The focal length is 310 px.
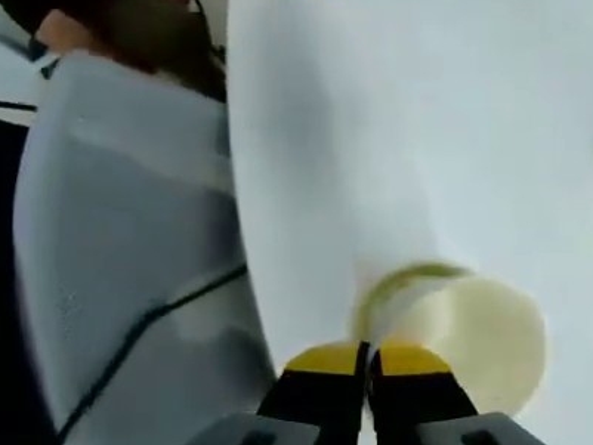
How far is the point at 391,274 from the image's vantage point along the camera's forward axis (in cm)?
22.7

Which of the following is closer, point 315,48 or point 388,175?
point 388,175

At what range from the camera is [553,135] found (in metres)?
0.20

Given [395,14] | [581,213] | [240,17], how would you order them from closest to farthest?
[581,213], [395,14], [240,17]

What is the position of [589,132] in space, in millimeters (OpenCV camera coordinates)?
(272, -85, 191)

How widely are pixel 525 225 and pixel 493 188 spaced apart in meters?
0.04

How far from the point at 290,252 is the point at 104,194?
15.2cm

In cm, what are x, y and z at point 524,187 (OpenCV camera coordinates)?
(18.4, -2.8, 20.6)

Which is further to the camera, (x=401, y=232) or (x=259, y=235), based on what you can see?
(x=259, y=235)

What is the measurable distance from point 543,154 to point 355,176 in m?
0.17

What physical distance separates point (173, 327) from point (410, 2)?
0.38m

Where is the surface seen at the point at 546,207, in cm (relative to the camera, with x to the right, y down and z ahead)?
(20.3, -1.0, 19.8)

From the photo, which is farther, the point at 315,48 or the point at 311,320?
the point at 315,48

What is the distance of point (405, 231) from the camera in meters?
0.23

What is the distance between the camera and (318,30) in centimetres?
27.5

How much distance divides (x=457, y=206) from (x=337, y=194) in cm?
9.5

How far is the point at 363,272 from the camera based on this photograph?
9.14 inches

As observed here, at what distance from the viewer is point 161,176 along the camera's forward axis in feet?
0.78

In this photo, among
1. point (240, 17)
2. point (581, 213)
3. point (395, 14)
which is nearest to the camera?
point (581, 213)

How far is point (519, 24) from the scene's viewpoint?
0.725 ft

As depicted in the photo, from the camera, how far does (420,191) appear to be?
22.9 cm

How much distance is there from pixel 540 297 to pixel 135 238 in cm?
31.8

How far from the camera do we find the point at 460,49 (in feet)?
0.77
